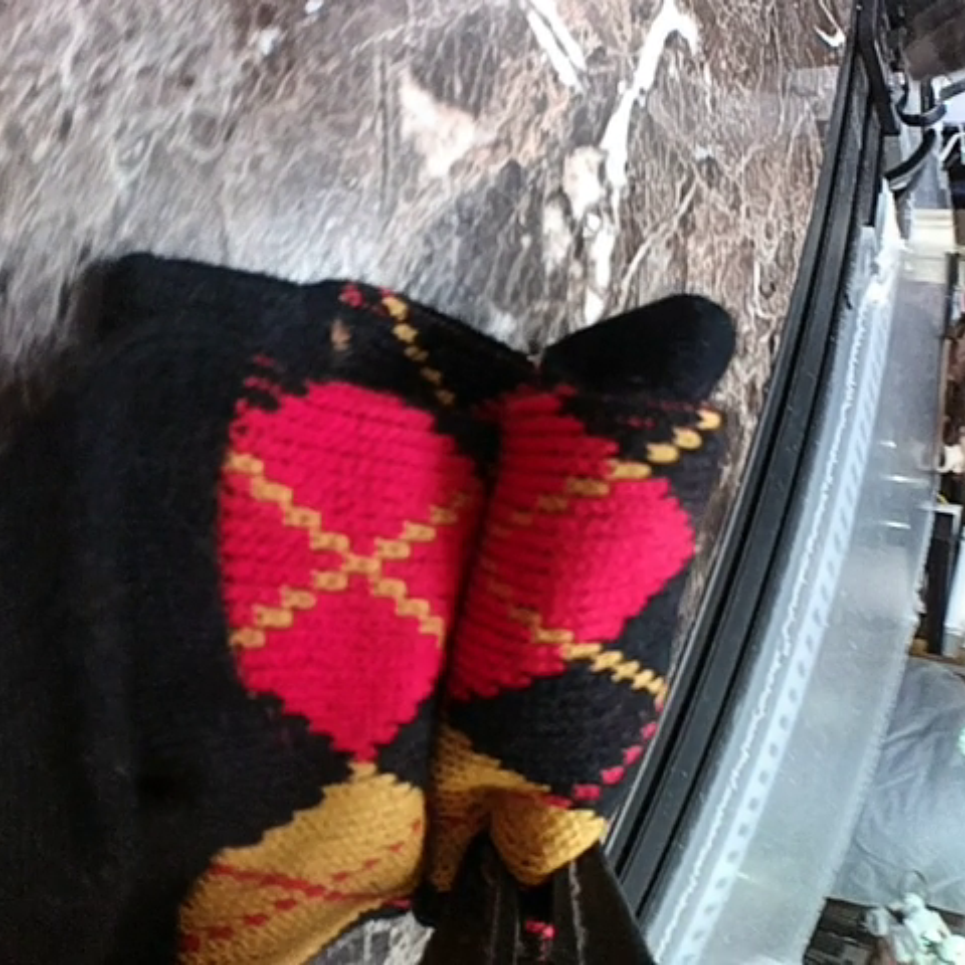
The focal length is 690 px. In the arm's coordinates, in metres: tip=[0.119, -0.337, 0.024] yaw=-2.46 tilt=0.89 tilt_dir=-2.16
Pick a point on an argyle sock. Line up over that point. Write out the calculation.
Argyle sock: pixel (608, 473)
Spot straight below the gripper: (442, 798)
Offset right in the picture ≈ -0.007 m (measured parallel to the ground, though from here the point appears right of the landing spot)
Offset up in the picture ≈ 0.057 m
Picture right, in the arm's axes = (cos(yaw), sin(yaw)) = (cos(-2.46), sin(-2.46)) = (-0.777, -0.630)
Picture up, in the arm's axes = (-sin(yaw), cos(yaw)) = (0.630, -0.777)
Move = offset right × picture right + offset up × picture up = -0.007 × (-0.777, -0.630) + 0.057 × (0.630, -0.777) = (0.041, -0.040) m
New position = tip + move = (0.119, -0.337) + (0.041, -0.040) = (0.160, -0.377) m
Distance to move = √(0.041² + (-0.040)²) = 0.057 m
Lined up before moving (within 0.02 m)? 0.057 ≥ 0.02, so no
